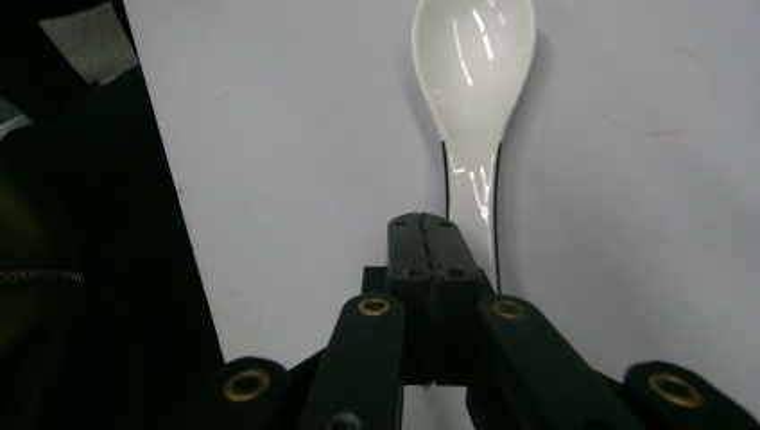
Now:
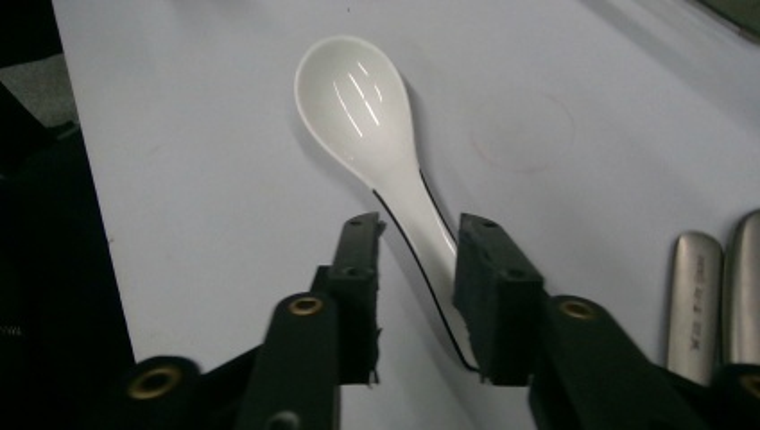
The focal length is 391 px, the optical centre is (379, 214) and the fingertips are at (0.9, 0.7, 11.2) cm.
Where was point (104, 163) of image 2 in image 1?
[169, 109]
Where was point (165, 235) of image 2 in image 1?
[240, 188]
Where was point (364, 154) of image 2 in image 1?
[459, 107]
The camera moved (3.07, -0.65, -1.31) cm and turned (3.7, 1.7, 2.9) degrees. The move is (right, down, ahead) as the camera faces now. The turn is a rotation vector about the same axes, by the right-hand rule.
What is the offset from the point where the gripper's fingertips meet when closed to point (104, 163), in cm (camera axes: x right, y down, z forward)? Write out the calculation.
Match in image 1: (169, 109)
Lens distortion: small
Without the rotation = (169, 109) rotated by (-3.7, -1.7, -2.9) degrees = (153, 145)
Parallax in x = 153 − 104 = 49 px
Pixels from centre = 153 − 379 = -226 px
Depth = (focal length × move right − pixels from centre × move ahead) / parallax = (391 × 3.07 − (-226) × (-1.31)) / 49 = (1200.37 − 296.06) / 49 = 904.31 / 49 = 18.5 cm
Right of the camera ≈ -13.2 cm
Down from the camera ≈ -2.4 cm
Offset = (right, down, depth) − fingertips = (-13.2, -2.4, 18.5) − (0.9, 0.7, 11.2) = (-14.1, -3.1, 7.3) cm
Between the fingers? no
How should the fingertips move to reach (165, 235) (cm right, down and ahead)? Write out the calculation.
Match in image 1: (240, 188)
Lens distortion: small
Without the rotation = (240, 188) rotated by (-3.7, -1.7, -2.9) degrees = (227, 221)
Parallax in x = 227 − 165 = 62 px
Pixels from centre = 227 − 379 = -152 px
Depth = (focal length × move right − pixels from centre × move ahead) / parallax = (391 × 3.07 − (-152) × (-1.31)) / 62 = (1200.37 − 199.12) / 62 = 1001.25 / 62 = 16.1 cm
Right of the camera = (x − centre x) × depth / focal length = (165 − 379) × 16.1 / 391 = -8.8 cm
Down from the camera = (y − centre y) × depth / focal length = (235 − 214) × 16.1 / 391 = 0.9 cm
Offset = (right, down, depth) − fingertips = (-8.8, 0.9, 16.1) − (0.9, 0.7, 11.2) = (-9.7, 0.2, 4.9) cm
Between the fingers? no
